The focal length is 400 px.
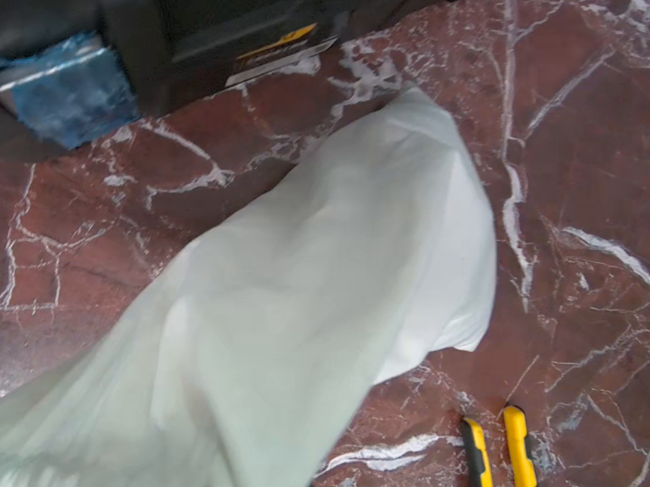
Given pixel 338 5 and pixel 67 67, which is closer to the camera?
pixel 67 67

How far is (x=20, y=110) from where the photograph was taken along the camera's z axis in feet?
0.46

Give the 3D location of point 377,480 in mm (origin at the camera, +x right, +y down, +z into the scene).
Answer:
(36, 167, 331)

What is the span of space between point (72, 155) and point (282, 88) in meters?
0.16

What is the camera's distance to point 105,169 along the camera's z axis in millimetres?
261

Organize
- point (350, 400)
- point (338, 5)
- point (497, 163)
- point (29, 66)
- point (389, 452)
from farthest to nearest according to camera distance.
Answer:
1. point (497, 163)
2. point (389, 452)
3. point (338, 5)
4. point (29, 66)
5. point (350, 400)

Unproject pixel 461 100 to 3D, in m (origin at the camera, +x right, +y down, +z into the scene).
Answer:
(0.110, -0.112, 0.347)

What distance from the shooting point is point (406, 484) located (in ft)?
1.11

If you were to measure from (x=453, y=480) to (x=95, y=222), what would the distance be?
13.04 inches

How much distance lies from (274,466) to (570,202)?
0.38 m

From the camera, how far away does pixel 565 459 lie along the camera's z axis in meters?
0.38

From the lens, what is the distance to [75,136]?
183 millimetres

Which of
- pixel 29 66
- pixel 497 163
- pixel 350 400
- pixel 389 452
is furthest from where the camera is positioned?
pixel 497 163

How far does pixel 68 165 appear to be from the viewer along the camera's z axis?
0.831 ft

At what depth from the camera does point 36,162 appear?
0.807 feet

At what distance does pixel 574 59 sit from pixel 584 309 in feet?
0.67

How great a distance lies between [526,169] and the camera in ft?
1.20

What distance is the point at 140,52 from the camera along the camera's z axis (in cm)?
14.9

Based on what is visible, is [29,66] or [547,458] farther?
[547,458]

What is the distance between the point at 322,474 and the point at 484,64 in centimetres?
33.4

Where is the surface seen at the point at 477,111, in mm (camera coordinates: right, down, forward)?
(124, -105, 351)

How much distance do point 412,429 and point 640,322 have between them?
0.23 meters

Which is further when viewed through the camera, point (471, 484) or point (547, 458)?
point (547, 458)
